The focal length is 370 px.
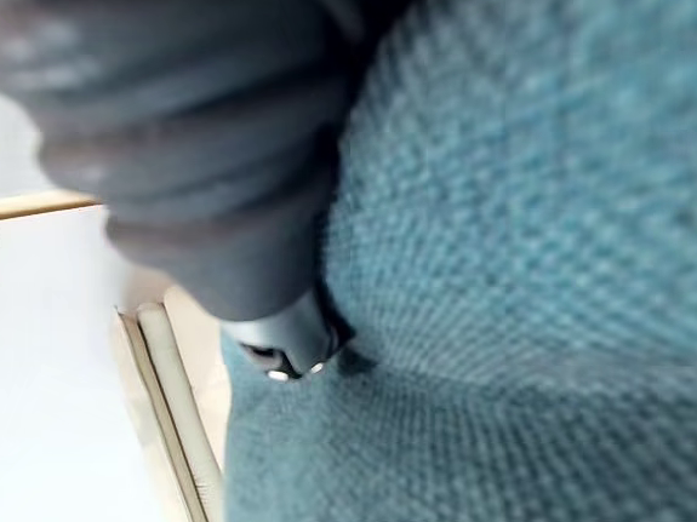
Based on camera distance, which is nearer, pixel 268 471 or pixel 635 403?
pixel 635 403

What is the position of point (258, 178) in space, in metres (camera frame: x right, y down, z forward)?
(-0.017, -0.015, 0.069)

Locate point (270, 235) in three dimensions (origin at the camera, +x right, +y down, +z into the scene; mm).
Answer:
(-16, -5, 76)

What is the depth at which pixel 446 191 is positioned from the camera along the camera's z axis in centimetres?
6.2

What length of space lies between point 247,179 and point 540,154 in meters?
0.050

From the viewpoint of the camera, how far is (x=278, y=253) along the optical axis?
0.079m

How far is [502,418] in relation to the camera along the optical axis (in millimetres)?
69

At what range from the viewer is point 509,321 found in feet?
0.219

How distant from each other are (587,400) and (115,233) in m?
0.099

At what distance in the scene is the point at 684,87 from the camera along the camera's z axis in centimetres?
4.7

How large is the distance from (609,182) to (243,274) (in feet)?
0.223

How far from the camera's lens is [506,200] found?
0.060 m

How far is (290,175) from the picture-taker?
0.231 ft

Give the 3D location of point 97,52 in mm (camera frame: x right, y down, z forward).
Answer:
(-38, -31, 55)

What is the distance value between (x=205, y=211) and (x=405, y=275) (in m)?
0.041

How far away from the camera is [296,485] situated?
3.28 inches

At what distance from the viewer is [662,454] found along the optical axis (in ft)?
0.184

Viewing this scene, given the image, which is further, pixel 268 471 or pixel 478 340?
pixel 268 471

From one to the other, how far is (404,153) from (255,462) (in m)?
0.091

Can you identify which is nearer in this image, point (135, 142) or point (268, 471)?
point (135, 142)

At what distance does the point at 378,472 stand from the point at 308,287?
0.042 meters
